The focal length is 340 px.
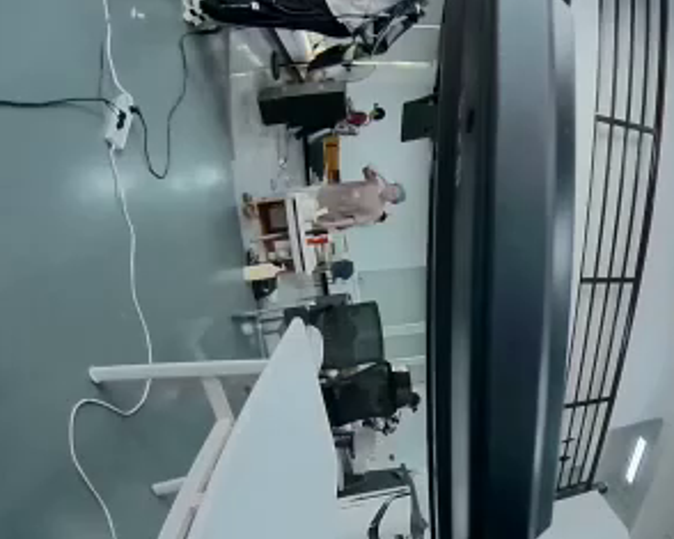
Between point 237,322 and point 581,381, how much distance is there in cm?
338.0

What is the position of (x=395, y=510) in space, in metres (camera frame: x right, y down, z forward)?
(0.359, 2.004, 2.465)

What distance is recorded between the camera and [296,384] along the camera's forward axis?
3.188 ft

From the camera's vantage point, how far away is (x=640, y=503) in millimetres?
3026

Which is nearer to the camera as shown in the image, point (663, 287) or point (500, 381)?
point (500, 381)

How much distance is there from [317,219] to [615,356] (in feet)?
10.802

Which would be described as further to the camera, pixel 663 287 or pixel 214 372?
pixel 663 287

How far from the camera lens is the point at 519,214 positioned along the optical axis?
0.069 metres

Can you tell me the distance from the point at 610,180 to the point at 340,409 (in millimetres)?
3102

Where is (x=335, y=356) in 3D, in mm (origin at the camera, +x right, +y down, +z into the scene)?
(-28, 633, 2591)

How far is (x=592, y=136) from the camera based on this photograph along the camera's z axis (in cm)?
230.8

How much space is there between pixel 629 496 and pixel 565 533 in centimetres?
235.1

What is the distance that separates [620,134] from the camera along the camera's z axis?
96.12 inches

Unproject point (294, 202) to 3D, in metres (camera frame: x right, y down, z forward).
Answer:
(-0.321, -0.494, 2.796)

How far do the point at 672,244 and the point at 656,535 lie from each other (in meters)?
5.403

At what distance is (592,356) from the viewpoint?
9.299 ft

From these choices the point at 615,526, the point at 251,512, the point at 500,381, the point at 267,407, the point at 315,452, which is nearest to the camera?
the point at 500,381

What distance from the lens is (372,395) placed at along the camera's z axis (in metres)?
2.633

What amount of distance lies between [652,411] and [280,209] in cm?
482.0

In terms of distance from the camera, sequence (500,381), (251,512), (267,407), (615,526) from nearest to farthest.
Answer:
(500,381)
(251,512)
(267,407)
(615,526)

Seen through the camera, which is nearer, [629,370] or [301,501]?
[301,501]

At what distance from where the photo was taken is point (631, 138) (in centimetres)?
242.4

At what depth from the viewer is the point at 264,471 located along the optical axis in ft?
2.158
